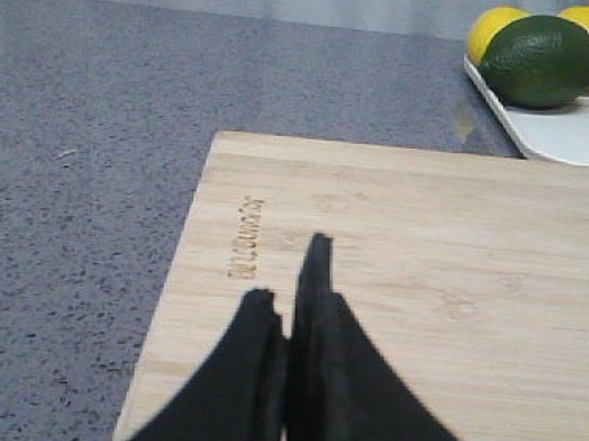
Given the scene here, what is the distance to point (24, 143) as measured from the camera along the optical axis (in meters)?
0.416

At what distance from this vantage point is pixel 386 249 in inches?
12.19

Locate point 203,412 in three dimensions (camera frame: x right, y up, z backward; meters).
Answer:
(-0.010, -0.020, -0.083)

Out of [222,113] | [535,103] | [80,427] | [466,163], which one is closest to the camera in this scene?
[80,427]

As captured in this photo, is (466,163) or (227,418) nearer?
(227,418)

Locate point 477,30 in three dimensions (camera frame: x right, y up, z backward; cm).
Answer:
(14.7, 15.2, -60.7)

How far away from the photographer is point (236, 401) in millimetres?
86

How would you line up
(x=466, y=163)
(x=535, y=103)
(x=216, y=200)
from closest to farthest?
(x=216, y=200)
(x=466, y=163)
(x=535, y=103)

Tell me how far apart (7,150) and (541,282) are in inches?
10.78

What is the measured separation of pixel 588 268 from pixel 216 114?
0.854 ft

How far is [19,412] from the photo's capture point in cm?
23.0

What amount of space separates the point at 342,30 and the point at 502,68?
0.842 feet

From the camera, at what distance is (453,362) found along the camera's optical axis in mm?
246

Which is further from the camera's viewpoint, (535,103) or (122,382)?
(535,103)

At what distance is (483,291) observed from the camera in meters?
0.287

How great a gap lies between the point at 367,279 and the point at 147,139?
0.198 meters

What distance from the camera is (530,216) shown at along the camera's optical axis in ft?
1.154

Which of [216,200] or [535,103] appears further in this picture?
[535,103]

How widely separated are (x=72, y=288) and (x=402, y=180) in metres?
0.165

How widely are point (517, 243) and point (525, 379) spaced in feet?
0.313

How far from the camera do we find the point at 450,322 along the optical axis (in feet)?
0.871

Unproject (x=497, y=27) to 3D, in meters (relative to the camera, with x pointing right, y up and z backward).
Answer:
(0.158, 0.150, -0.588)

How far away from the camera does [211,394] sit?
0.290 ft
